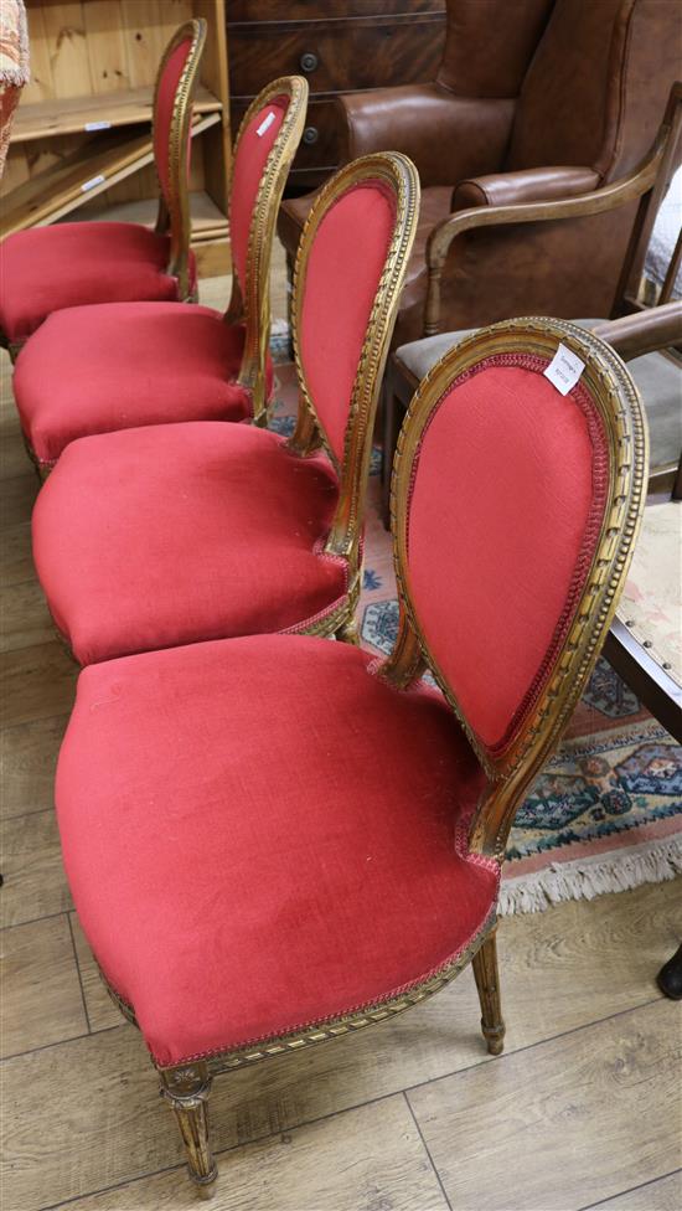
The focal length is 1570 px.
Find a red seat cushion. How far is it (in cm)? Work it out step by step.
Location: (265, 836)
Edges: (57, 795), (496, 881)
Span in the image = √((496 - 57)² + (881 - 795)²) = 447 px
Real span ≈ 42.3 cm
Depth = focal length × real span / span in the image = 1570 × 42.3 / 447 = 148.6 cm
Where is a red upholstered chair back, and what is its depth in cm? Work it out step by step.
Location: (516, 525)
Edges: (497, 778), (535, 320)
Span in the image = √((535 - 497)² + (778 - 320)²) = 460 px
Real span ≈ 40.2 cm
Depth = focal length × real span / span in the image = 1570 × 40.2 / 460 = 137.2 cm
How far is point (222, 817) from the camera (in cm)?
149.0
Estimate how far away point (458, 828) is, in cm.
150.6
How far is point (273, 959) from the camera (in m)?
1.40
